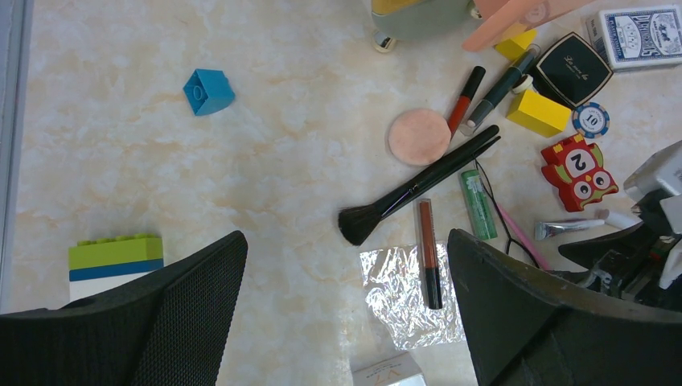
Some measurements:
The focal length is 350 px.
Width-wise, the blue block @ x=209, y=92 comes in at 0.043m.
